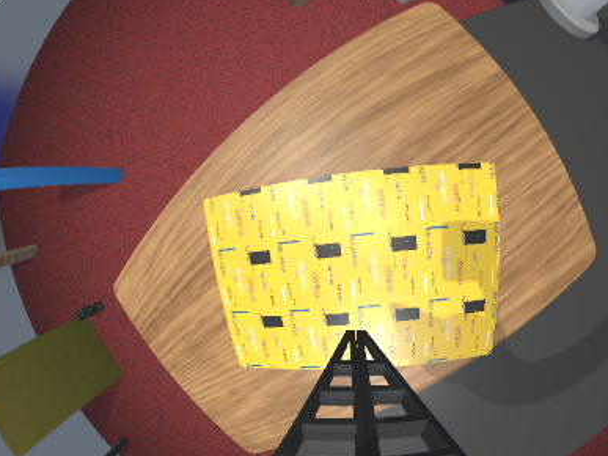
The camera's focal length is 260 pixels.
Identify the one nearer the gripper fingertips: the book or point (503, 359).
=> The book.
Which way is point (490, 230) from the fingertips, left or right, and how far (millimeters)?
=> Right by 107 millimetres.
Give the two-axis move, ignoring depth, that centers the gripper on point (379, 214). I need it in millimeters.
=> Right by 21 millimetres and up by 40 millimetres.
